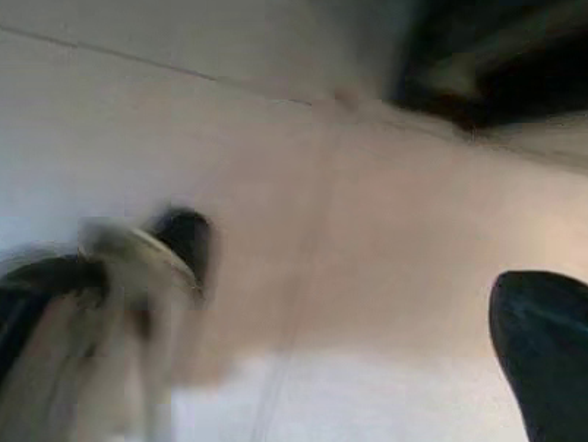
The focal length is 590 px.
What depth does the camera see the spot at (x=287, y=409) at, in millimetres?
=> 622 millimeters
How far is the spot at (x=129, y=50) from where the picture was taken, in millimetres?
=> 569 millimeters
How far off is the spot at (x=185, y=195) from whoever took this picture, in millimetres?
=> 593 millimeters
